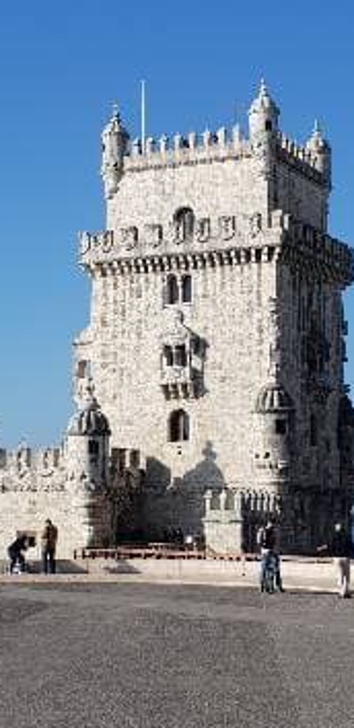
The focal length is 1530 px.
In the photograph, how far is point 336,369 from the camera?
193 feet

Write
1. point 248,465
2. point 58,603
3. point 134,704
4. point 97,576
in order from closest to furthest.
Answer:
point 134,704 < point 58,603 < point 97,576 < point 248,465

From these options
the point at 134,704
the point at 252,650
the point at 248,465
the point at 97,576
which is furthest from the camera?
the point at 248,465

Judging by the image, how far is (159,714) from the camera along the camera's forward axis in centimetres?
1645

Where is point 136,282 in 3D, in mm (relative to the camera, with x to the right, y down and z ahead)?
(-1475, -2972, 55906)

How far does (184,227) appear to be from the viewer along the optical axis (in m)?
55.2

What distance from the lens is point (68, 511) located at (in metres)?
52.9

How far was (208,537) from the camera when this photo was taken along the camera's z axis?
167ft

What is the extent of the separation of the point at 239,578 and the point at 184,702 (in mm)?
25468

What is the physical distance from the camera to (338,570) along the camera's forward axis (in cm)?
3934

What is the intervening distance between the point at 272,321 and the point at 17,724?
38.1 metres

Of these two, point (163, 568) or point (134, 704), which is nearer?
point (134, 704)

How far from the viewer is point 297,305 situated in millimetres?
55000

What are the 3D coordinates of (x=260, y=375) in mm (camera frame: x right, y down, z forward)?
(2876, 398, 52932)

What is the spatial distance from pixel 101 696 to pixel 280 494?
34.5 meters

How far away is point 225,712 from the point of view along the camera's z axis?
16.7 meters

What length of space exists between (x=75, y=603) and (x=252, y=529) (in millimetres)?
19515

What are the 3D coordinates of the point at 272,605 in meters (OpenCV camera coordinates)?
(2.04, 5.18, 32.88)

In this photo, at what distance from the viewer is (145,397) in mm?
55182

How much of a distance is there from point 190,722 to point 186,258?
129 ft

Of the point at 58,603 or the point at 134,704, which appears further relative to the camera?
the point at 58,603

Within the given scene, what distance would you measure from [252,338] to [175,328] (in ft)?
9.51

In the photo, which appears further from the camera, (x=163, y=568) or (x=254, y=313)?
(x=254, y=313)
